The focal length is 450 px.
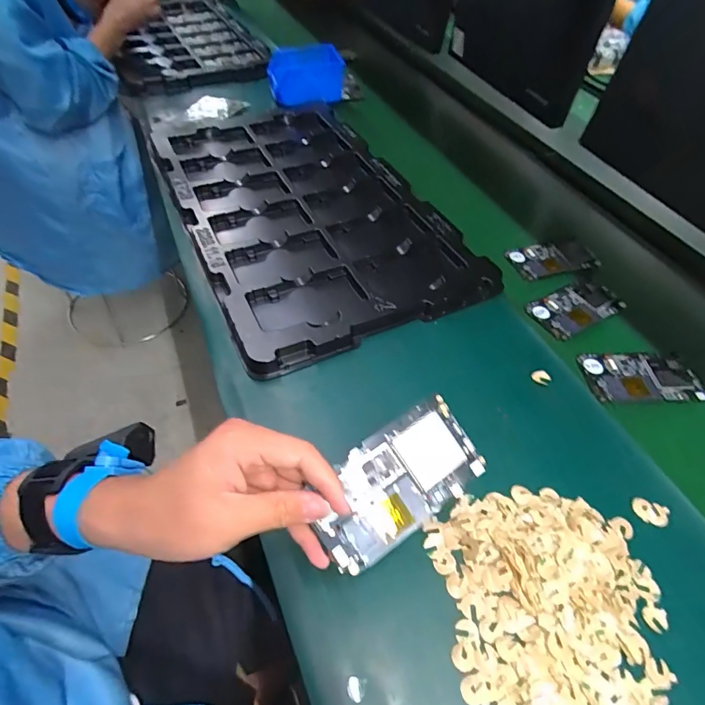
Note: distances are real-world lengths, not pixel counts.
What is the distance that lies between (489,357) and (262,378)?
25.1 cm

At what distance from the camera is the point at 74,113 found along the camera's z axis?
0.866 m

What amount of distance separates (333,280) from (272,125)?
1.354 feet

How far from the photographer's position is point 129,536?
27.0cm

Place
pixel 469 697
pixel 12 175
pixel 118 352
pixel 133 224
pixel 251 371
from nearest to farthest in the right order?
pixel 469 697, pixel 251 371, pixel 12 175, pixel 133 224, pixel 118 352

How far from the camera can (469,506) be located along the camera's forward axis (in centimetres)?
38.8

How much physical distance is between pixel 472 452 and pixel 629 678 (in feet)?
0.630

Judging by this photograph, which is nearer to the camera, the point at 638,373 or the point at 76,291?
the point at 638,373

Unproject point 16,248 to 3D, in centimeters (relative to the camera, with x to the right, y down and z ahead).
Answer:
(-85.7, -26.6, 114.1)

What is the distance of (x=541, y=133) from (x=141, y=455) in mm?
801

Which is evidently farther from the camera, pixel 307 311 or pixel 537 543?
pixel 307 311

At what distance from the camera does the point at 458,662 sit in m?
0.318

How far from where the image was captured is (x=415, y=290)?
536 millimetres

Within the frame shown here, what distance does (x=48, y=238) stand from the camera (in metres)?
1.069

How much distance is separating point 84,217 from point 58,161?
139 millimetres

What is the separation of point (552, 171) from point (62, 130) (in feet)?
3.116

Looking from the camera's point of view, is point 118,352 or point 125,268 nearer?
point 125,268

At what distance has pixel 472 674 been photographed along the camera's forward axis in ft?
1.030

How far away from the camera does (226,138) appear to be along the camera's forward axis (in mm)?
759

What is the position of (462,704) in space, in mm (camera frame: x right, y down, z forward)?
(75, 241, 305)

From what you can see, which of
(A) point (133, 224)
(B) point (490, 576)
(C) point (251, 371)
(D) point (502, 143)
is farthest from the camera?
(A) point (133, 224)

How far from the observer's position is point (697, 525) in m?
0.384

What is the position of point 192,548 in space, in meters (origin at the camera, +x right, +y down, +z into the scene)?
(-0.095, 0.117, 0.267)
